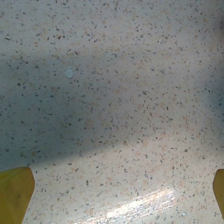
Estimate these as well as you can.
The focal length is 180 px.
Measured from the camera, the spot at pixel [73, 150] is 0.153 meters away.
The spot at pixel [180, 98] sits 0.188 meters from the camera.
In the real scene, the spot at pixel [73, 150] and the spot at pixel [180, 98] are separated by 0.119 meters, point to point.
